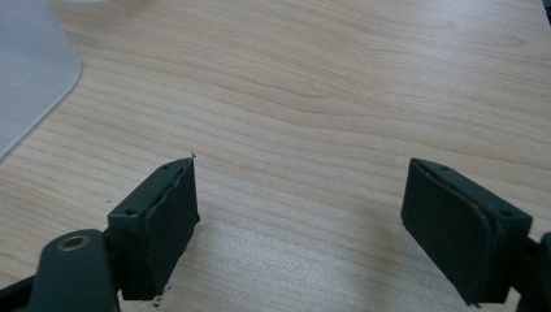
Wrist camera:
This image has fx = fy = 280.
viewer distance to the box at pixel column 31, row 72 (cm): 13.8
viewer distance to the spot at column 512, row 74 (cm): 16.7
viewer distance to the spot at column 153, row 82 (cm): 14.4
